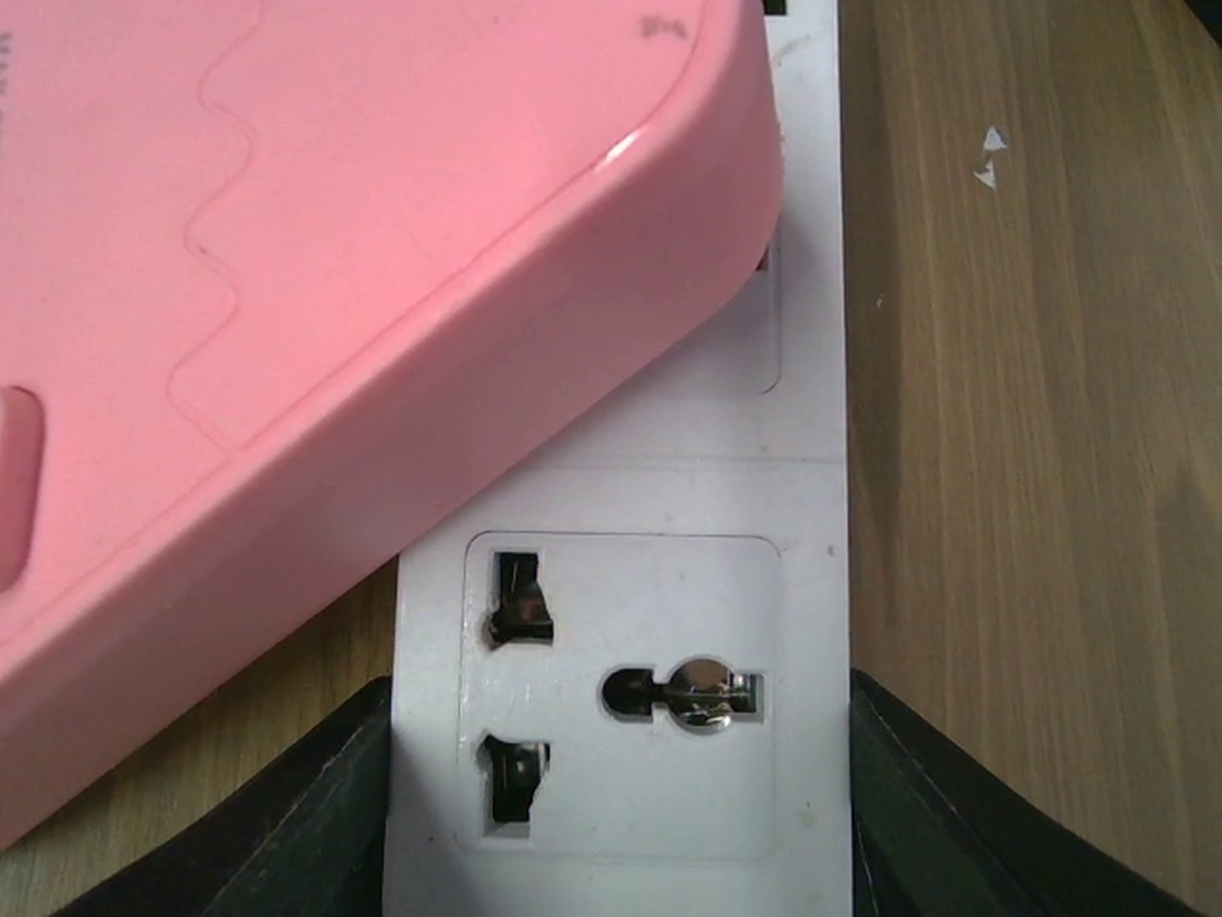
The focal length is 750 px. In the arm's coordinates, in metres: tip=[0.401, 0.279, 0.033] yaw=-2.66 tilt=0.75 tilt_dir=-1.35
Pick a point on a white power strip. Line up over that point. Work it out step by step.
White power strip: pixel (676, 526)
Going straight down, the gripper lands at: (617, 718)
Offset right in the picture ≈ 0.003 m
Offset up in the picture ≈ 0.022 m
Picture right, in the arm's axes = (cos(yaw), sin(yaw)) = (cos(-2.66), sin(-2.66)) = (-0.886, -0.463)
Picture up, in the arm's axes = (-sin(yaw), cos(yaw)) = (0.463, -0.886)
Move = offset right × picture right + offset up × picture up = 0.003 × (-0.886, -0.463) + 0.022 × (0.463, -0.886) = (0.008, -0.021) m
New position = tip + move = (0.401, 0.279) + (0.008, -0.021) = (0.409, 0.258) m
Length of the move = √(0.008² + (-0.021)²) = 0.022 m
Lined up to begin with (within 0.02 m)? 0.022 ≥ 0.02, so no
